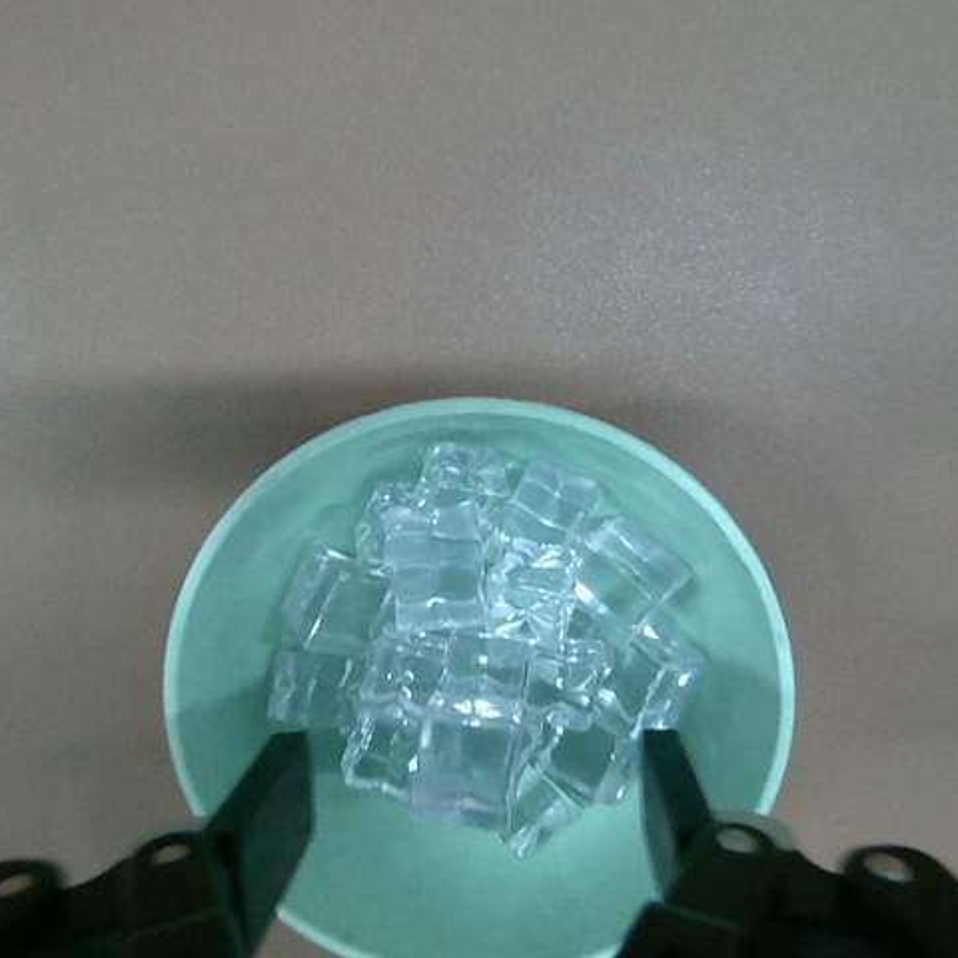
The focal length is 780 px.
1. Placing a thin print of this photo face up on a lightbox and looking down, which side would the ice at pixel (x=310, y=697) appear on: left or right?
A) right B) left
B
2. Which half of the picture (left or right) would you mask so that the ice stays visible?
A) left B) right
B
